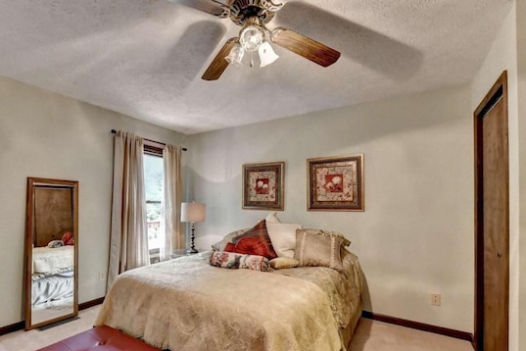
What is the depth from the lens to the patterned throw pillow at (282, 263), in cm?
259.2
